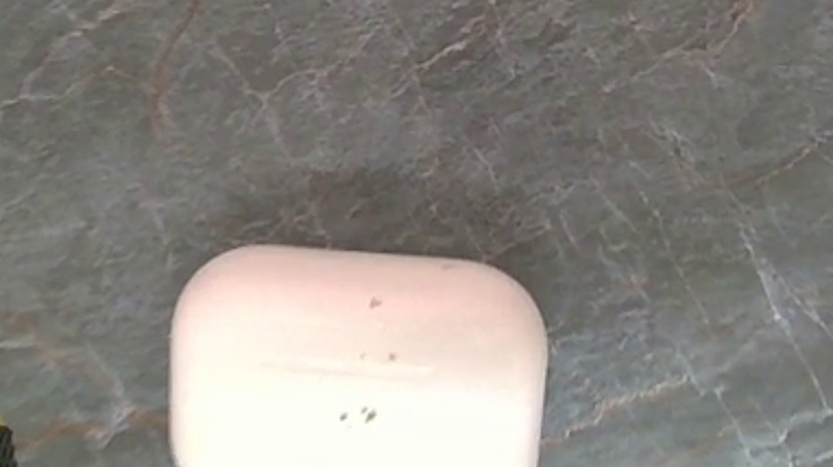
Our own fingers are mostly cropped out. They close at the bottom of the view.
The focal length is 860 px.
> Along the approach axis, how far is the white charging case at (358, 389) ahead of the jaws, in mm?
Roughly 30 mm.
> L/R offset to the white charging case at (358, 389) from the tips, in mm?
Left by 10 mm.
